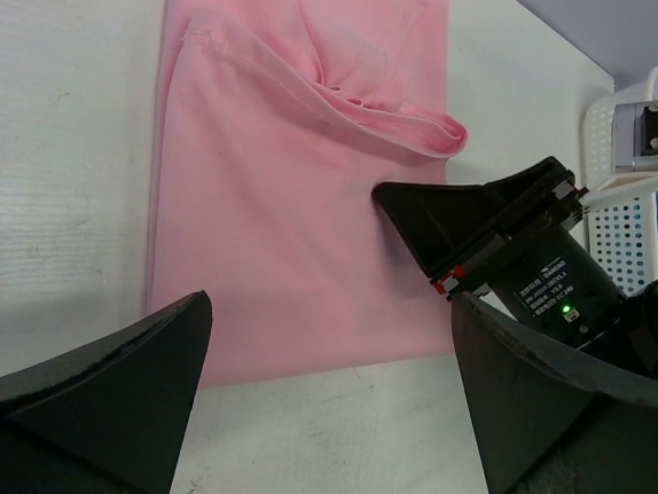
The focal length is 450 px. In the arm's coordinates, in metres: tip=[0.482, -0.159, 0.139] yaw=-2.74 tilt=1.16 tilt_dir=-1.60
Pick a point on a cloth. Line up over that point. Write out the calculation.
Cloth: pixel (302, 95)
Where the gripper would land: (185, 297)
Gap right in the image ≈ 0.060 m
Gap up in the image ≈ 0.122 m
Image right, in the arm's axes = (cos(yaw), sin(yaw)) = (cos(-2.74), sin(-2.74)) = (-0.920, -0.391)
Image up, in the arm's axes = (-sin(yaw), cos(yaw)) = (0.391, -0.920)
Move = gap right * image right + gap up * image up = 0.060 * (-0.920, -0.391) + 0.122 * (0.391, -0.920) = (-0.007, -0.136) m
Target = tip + move = (0.482, -0.159) + (-0.007, -0.136) = (0.475, -0.295) m
Distance to move = sqrt((-0.007)^2 + (-0.136)^2) = 0.136 m
Already lined up (within 0.02 m)? 0.136 >= 0.02, so no
